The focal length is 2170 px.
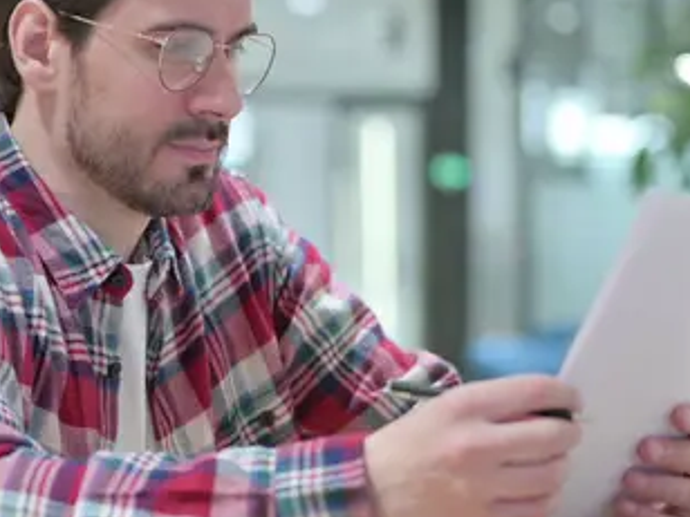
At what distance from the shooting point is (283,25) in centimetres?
1221

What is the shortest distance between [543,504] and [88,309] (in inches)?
17.9

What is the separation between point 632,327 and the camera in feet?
4.26

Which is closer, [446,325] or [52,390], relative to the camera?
[52,390]

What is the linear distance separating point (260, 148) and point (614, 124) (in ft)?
6.66

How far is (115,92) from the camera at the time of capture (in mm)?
1568

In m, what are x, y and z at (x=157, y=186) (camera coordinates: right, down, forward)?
(-0.14, -0.05, 1.57)

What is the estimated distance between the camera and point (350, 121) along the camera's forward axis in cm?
1237

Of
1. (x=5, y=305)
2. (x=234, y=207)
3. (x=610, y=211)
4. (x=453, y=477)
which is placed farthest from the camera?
(x=610, y=211)

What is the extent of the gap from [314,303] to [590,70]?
9.78 meters

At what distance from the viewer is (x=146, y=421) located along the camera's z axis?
164cm

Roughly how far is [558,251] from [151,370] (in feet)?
34.2

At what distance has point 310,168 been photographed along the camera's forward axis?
40.5ft

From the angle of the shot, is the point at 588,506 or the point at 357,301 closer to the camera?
the point at 588,506

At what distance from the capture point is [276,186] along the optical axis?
12318mm

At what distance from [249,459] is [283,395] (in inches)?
22.3

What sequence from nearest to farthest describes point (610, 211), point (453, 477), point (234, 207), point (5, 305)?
point (453, 477)
point (5, 305)
point (234, 207)
point (610, 211)

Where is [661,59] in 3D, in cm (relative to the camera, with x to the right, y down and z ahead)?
(136, -86, 936)

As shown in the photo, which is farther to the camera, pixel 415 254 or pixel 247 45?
pixel 415 254

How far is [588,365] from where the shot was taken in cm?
127

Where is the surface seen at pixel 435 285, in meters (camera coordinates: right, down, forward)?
(0.52, 0.15, 12.50)

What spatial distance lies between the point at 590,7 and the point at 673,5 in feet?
4.92

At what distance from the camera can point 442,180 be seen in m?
12.5
